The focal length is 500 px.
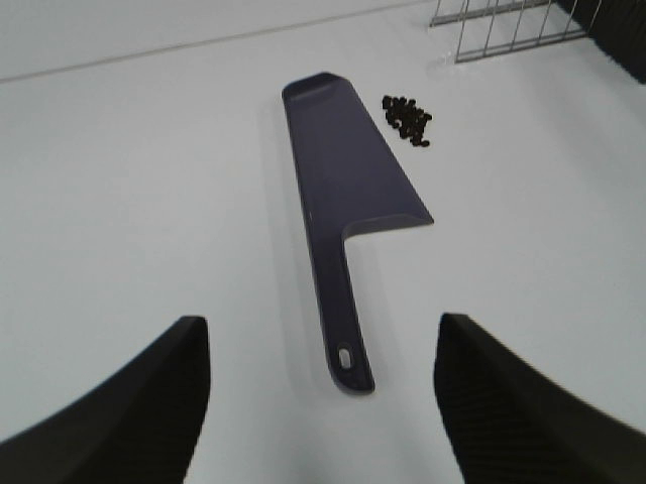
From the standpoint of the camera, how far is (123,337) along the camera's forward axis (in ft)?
1.304

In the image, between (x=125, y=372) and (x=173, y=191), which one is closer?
(x=125, y=372)

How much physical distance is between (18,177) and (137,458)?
1.680 ft

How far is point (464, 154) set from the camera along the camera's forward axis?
0.509 metres

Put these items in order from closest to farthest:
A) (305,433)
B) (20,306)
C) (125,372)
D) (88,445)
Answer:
(88,445) < (125,372) < (305,433) < (20,306)

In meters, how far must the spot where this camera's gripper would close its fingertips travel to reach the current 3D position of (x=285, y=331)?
0.283

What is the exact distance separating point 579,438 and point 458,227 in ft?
1.299

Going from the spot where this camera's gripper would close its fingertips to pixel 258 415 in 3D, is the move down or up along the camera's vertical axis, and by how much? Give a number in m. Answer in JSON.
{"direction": "down", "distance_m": 0.109}

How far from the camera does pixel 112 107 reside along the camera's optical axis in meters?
0.564

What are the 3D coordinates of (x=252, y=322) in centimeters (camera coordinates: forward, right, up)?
(40.2, -5.5, -8.2)

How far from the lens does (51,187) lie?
1.621 ft

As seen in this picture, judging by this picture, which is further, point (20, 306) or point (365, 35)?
point (365, 35)

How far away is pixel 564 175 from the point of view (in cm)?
49.0

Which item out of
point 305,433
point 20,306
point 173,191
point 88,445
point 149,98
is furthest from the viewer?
point 149,98

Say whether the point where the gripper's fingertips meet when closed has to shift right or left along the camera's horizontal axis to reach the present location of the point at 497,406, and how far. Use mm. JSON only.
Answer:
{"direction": "right", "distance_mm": 30}

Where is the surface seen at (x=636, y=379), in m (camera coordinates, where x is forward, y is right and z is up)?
(0.373, 0.234, -0.119)

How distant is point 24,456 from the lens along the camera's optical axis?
0.065 meters

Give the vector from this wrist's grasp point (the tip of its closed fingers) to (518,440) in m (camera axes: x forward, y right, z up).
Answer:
(-0.043, 0.031, -0.002)

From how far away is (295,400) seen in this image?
0.366 meters

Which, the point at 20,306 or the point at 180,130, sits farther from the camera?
the point at 180,130

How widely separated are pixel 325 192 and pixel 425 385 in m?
0.196

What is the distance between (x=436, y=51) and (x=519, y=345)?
14.85 inches

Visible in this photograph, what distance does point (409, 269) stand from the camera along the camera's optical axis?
429mm

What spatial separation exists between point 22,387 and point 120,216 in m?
0.163

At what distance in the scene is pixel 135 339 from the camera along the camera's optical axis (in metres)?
0.396

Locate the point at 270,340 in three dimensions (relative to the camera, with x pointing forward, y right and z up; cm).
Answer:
(39.3, -4.0, -9.5)

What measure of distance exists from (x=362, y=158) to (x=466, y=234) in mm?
126
